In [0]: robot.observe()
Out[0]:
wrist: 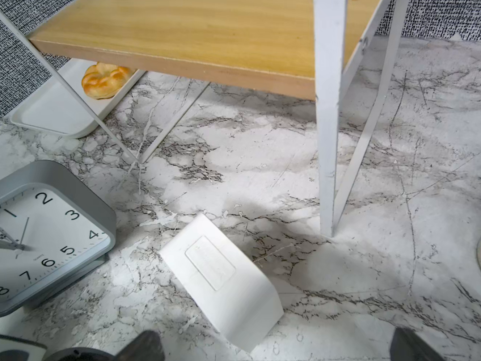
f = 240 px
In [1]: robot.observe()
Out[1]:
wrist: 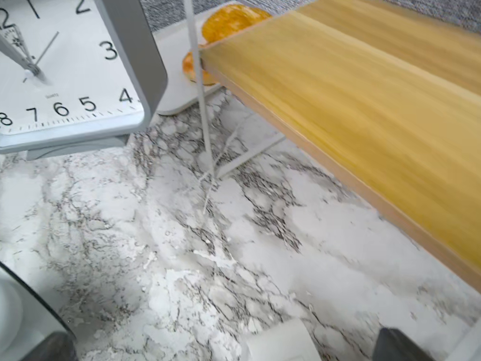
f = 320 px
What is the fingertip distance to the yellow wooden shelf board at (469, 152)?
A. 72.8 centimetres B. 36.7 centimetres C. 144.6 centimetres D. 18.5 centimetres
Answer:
D.
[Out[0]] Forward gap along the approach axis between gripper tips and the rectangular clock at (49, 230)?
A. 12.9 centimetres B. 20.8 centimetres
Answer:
A.
